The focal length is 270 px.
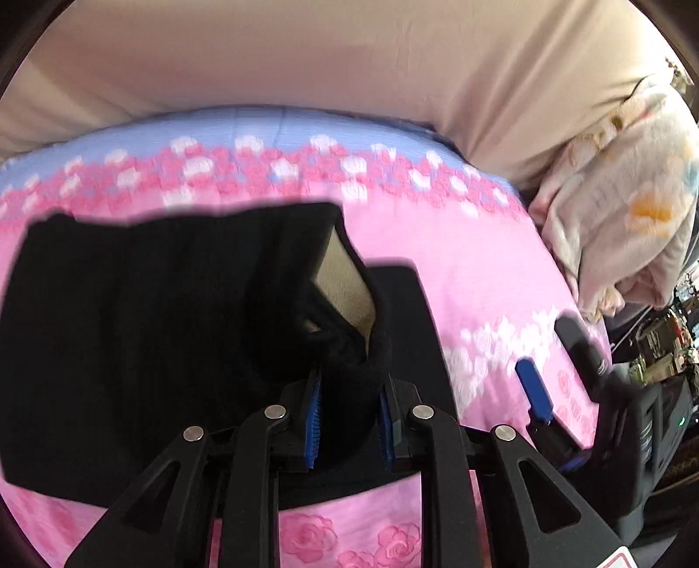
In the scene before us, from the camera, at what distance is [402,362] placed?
0.197 metres

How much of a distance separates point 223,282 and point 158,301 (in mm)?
52

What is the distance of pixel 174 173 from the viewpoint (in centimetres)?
22.9

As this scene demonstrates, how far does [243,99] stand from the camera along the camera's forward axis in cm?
27.8

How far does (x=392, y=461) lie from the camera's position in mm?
67

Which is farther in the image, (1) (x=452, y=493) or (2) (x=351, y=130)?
(2) (x=351, y=130)

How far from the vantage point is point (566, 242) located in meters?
0.399

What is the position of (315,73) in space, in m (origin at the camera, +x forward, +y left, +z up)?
(0.250, 0.045, 0.272)

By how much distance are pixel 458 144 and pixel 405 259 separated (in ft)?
1.058

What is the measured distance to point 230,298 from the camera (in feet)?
0.557

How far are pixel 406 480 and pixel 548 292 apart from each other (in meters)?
0.347

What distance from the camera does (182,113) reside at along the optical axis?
0.902 ft

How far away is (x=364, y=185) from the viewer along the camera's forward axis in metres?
0.304

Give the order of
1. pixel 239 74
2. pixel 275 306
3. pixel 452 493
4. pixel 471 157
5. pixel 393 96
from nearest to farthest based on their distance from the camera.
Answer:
1. pixel 452 493
2. pixel 275 306
3. pixel 239 74
4. pixel 393 96
5. pixel 471 157

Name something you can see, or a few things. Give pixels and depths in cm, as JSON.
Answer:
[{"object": "pink rose-print bedspread", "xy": [472, 262], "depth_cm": 29.8}, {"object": "black pants", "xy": [143, 332], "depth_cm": 14.4}]

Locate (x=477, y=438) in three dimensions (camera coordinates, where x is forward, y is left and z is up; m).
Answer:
(0.071, -0.040, -0.045)

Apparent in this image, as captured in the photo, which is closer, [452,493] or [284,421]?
[452,493]

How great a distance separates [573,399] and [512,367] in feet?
0.465
